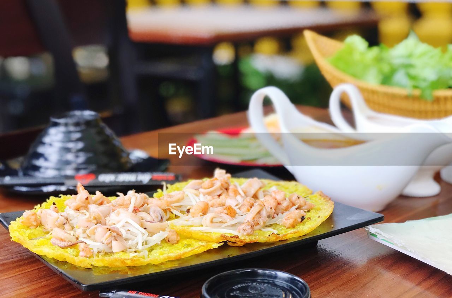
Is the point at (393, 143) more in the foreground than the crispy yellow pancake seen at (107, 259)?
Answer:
no
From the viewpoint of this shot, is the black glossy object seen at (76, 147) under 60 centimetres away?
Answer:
no
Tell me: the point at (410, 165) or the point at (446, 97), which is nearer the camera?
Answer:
the point at (410, 165)
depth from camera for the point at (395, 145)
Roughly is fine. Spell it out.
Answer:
seventy-three centimetres
